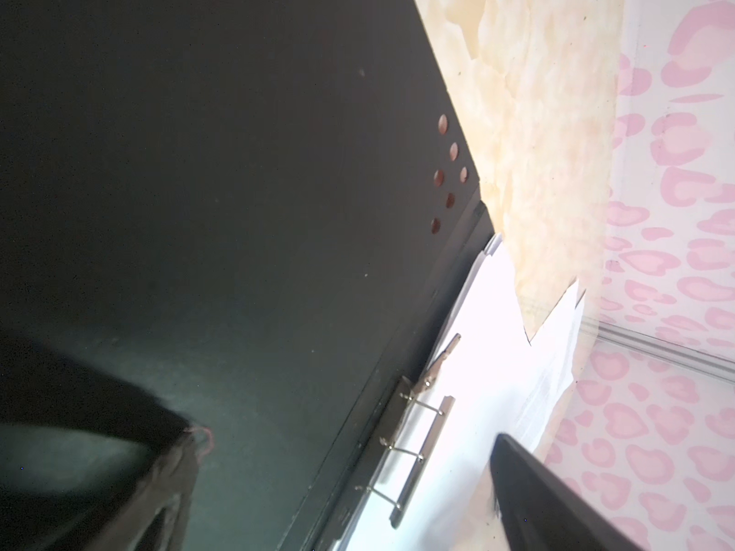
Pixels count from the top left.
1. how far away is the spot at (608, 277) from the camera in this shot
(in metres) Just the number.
0.606
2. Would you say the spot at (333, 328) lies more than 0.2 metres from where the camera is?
No.
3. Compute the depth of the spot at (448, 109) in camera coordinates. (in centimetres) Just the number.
13.5
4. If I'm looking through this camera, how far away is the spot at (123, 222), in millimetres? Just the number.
62
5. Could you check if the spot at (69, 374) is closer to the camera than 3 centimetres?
No.
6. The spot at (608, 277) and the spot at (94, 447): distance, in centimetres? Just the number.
73.8
